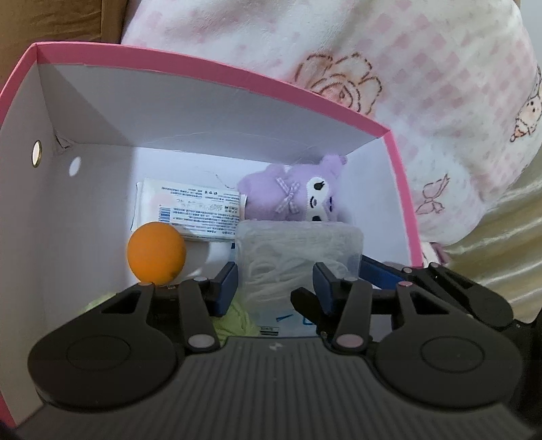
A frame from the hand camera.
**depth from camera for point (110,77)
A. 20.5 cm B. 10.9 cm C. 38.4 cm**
B

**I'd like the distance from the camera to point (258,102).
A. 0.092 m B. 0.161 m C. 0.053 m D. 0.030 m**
B

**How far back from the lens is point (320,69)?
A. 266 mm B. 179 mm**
B

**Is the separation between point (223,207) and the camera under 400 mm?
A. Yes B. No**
A

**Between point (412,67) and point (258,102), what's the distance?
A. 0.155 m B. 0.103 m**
A

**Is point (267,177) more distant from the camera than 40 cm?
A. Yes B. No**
B

